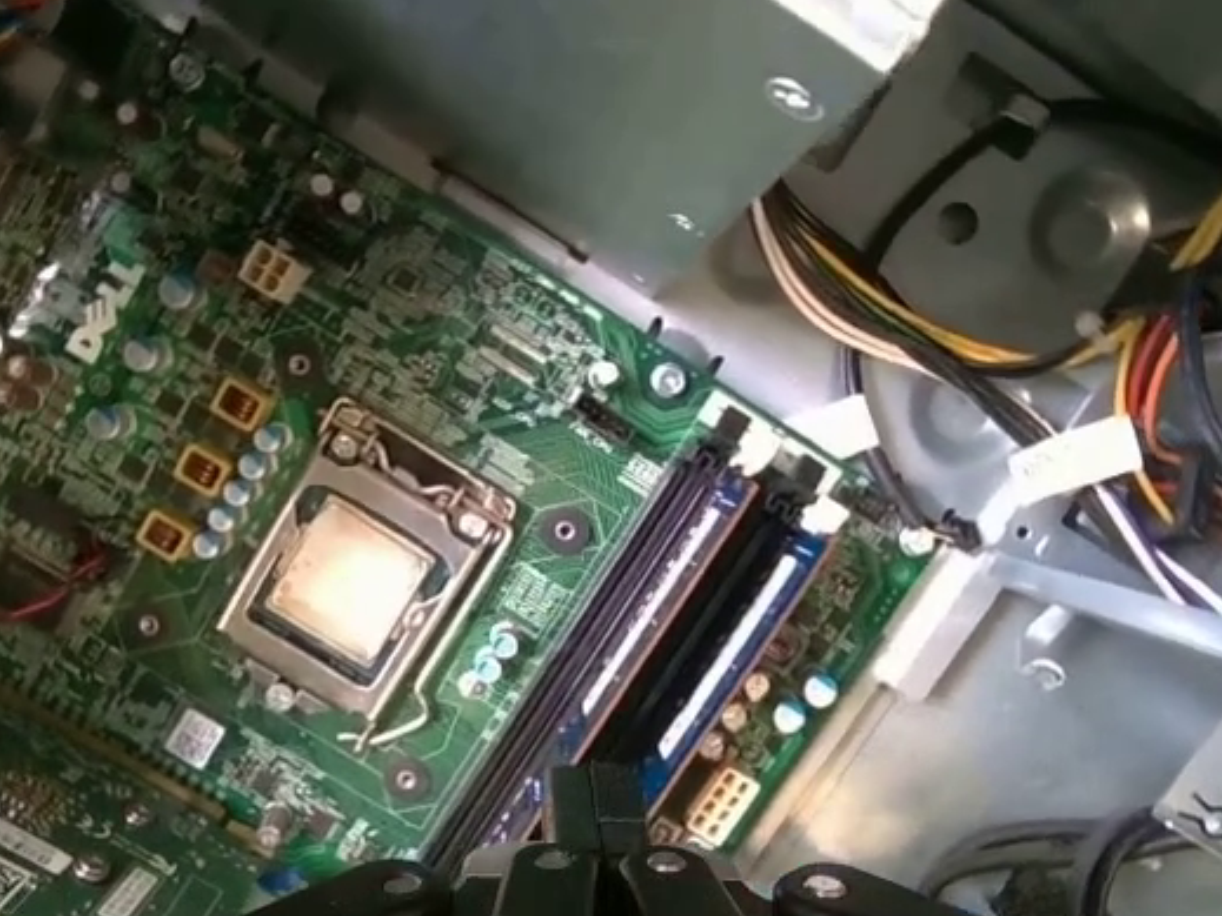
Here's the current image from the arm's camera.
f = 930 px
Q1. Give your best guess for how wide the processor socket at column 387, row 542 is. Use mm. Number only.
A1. 50

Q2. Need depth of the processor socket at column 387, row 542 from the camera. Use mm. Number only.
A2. 222

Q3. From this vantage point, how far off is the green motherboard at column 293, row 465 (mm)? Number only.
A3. 223

